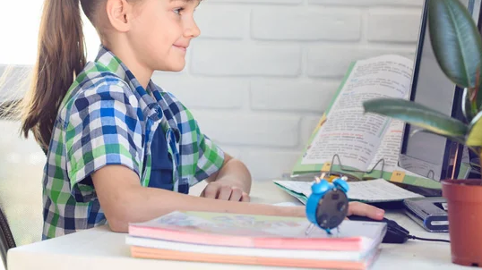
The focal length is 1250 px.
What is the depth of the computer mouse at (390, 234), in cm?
168.3
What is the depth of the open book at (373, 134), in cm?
233.9
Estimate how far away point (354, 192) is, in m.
2.06
